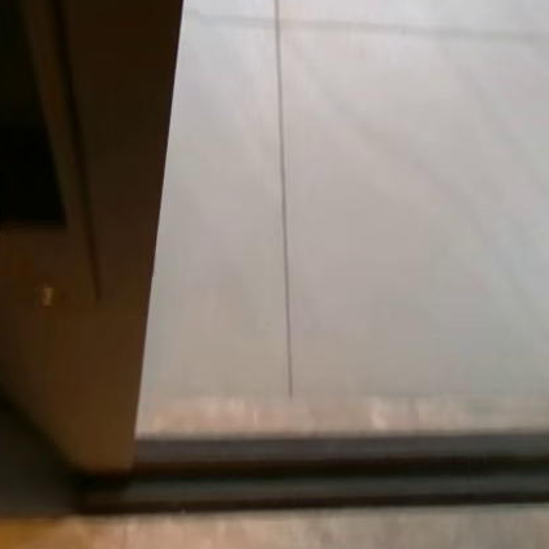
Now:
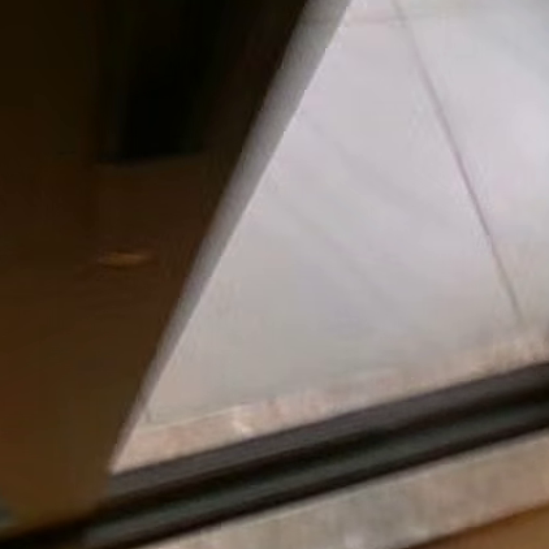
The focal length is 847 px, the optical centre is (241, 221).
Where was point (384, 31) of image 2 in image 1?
out of view
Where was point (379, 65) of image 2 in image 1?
out of view
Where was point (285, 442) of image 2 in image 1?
[418, 447]
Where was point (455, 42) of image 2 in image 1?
out of view
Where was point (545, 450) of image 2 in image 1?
out of view
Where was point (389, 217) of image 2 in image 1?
out of view
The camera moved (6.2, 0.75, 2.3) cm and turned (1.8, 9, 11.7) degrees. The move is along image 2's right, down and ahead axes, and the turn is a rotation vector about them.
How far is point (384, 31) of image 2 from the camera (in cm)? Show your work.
In image 1: out of view, so can't triangulate
Depth ~ 145.9 cm
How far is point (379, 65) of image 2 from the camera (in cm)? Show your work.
In image 1: out of view, so can't triangulate
Depth ~ 143.2 cm
